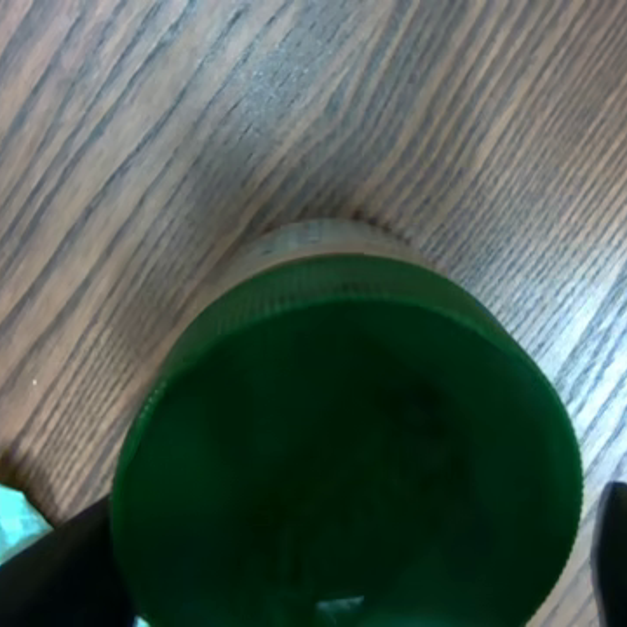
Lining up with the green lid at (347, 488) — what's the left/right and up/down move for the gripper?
left: 0.2 cm, up: 1.8 cm
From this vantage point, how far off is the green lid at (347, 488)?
~7.6 cm
